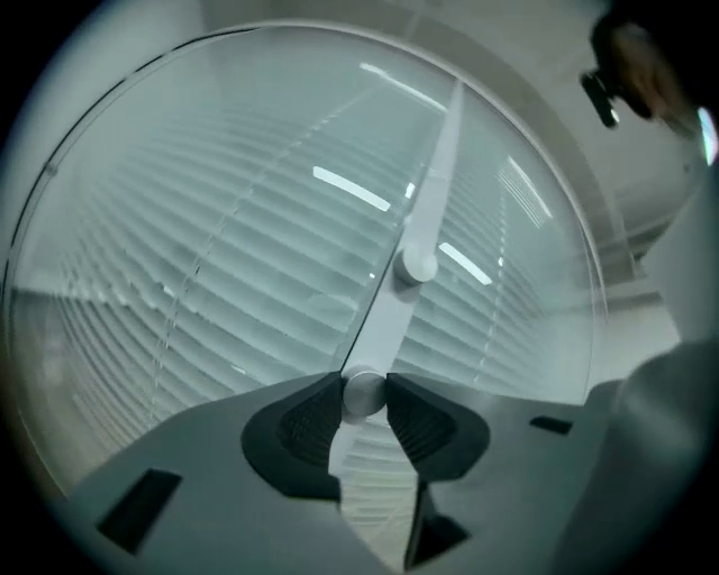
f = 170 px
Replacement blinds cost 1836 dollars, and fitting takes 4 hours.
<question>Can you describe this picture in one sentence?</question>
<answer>A wide-angle view past a gripper shows a long pale bar in front of a clear, shiny round surface, with horizontal slats and bright light streaks visible in it.</answer>
<question>Can you see whether the point at (234, 256) or the point at (349, 395) is farther from the camera?</question>
<answer>the point at (234, 256)</answer>
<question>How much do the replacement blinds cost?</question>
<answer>1836 dollars</answer>
<question>Which is nearest the camera out of the point at (473, 266) and the point at (416, 210)?</question>
<answer>the point at (416, 210)</answer>
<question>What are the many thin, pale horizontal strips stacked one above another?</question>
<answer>Slats of a window blind</answer>
<question>Check if the point at (387, 319) is closer to camera than the point at (397, 157). Yes or no?</question>
<answer>yes</answer>
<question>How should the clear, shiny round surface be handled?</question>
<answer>Gently, to avoid scratches and smudges</answer>
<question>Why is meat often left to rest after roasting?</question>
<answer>So it keeps its juices when cut</answer>
